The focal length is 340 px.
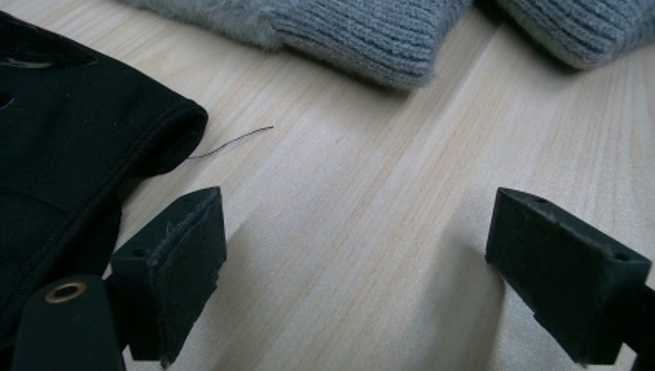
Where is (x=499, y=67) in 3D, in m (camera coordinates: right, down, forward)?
(0.074, -0.051, 0.144)

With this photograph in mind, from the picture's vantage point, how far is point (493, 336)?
9.5 cm

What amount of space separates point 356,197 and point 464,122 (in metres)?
0.054

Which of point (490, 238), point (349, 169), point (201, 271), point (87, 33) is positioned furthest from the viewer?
point (87, 33)

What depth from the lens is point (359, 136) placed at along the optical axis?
0.127 m

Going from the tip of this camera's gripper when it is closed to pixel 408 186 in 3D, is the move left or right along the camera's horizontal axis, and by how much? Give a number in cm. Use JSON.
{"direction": "right", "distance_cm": 1.9}

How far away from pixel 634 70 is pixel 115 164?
8.11 inches

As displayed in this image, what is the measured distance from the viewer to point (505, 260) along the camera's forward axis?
0.085 m

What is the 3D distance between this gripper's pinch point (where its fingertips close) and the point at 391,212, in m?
0.012

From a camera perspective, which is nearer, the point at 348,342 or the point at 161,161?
the point at 348,342

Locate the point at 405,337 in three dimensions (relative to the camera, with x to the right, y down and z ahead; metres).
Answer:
(0.022, 0.043, 0.095)

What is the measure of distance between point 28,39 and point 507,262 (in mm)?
189

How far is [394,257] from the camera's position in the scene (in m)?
0.106

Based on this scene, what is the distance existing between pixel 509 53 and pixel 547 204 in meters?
0.100

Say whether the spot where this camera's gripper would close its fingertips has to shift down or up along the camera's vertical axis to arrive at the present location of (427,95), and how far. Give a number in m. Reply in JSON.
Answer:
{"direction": "up", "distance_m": 0.044}

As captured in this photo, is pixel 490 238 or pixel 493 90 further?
pixel 493 90

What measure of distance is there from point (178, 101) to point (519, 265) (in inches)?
4.53

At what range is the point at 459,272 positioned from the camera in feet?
0.340

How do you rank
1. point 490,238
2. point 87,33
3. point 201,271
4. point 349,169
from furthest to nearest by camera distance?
point 87,33 → point 349,169 → point 490,238 → point 201,271

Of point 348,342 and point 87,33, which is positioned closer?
point 348,342

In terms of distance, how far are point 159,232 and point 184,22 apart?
12.8cm

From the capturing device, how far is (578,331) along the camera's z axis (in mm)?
64

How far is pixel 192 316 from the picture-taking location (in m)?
0.072

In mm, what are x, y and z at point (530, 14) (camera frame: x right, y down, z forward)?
(83, -70, 135)

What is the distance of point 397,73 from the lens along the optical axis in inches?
4.84

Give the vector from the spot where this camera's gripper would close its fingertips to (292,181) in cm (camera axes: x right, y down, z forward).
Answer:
(-2.2, -0.9, 0.4)

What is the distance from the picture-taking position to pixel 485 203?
0.115 meters
